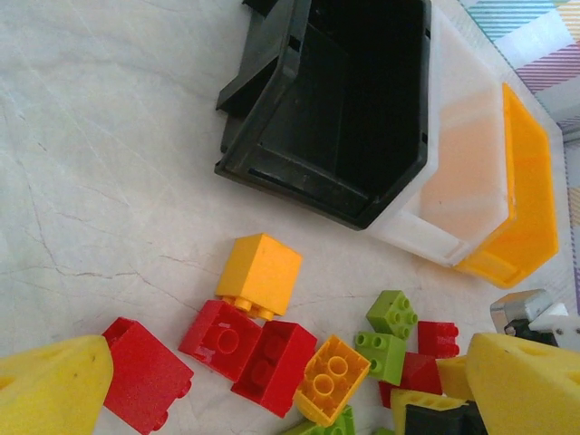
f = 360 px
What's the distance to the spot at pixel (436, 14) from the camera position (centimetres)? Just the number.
27.1

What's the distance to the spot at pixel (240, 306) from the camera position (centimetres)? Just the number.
19.2

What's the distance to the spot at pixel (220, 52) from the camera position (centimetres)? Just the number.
24.2

